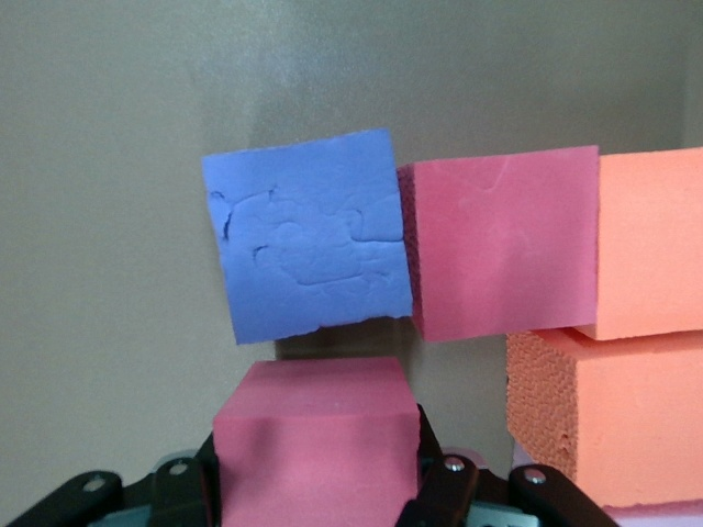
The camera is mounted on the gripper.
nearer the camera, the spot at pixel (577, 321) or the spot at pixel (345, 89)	spot at pixel (577, 321)
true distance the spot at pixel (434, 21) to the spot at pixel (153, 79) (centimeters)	12.2
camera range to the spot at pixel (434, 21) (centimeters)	18.0
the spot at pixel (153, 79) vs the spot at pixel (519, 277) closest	spot at pixel (519, 277)
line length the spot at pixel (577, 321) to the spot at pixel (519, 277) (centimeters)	2.6
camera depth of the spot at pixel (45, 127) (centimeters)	18.1
